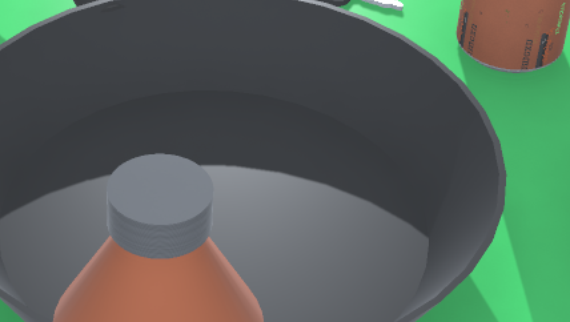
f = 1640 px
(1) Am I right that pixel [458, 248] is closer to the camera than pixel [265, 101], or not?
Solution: yes
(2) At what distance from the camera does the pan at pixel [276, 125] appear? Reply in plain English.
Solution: 76.1 centimeters or so.
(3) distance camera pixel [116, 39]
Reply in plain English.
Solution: 76.3 centimeters.
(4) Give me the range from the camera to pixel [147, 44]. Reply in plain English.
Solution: The camera is 76.8 centimeters from pixel [147, 44].
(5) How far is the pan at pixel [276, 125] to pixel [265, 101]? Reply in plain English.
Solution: About 1.8 centimeters.
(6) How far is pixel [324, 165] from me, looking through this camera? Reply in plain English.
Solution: It's 74.2 centimeters away.
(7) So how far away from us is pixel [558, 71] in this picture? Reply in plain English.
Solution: Pixel [558, 71] sits about 81.2 centimeters away.
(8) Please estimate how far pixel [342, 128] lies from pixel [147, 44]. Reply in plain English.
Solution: My estimate is 10.0 centimeters.
